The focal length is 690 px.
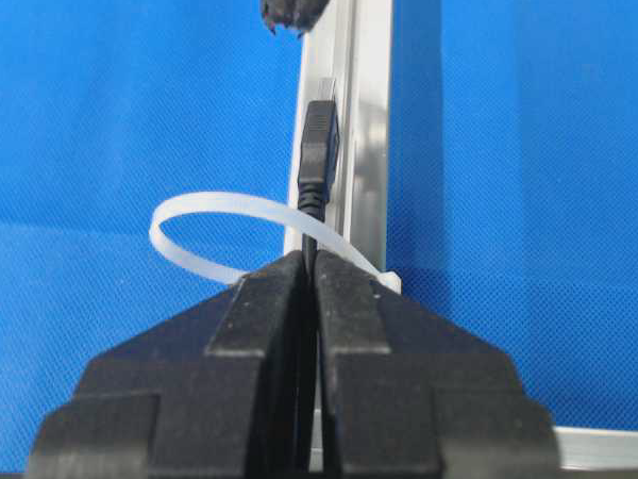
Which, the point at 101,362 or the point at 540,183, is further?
the point at 540,183

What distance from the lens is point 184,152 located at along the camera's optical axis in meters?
0.240

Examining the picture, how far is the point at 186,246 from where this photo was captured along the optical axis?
0.735 feet

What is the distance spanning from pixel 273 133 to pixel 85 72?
0.075 meters

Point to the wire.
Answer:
[318, 148]

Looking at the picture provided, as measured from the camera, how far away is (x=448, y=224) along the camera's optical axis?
0.755 feet

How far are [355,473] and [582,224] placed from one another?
0.190 meters

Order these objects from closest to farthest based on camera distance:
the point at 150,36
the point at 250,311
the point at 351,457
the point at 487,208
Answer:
the point at 351,457
the point at 250,311
the point at 487,208
the point at 150,36

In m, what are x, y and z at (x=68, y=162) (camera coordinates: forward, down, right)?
(0.237, -0.027, -0.086)

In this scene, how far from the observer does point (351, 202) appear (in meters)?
0.209

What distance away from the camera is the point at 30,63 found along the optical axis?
0.256 m

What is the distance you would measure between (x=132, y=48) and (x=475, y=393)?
0.225 metres

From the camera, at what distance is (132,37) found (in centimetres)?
26.3

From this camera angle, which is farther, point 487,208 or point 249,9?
point 249,9

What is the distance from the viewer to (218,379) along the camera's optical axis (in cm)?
7.5

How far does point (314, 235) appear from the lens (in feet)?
0.537

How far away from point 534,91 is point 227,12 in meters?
0.121

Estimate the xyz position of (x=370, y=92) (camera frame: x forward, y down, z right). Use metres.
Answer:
(0.227, -0.048, 0.017)
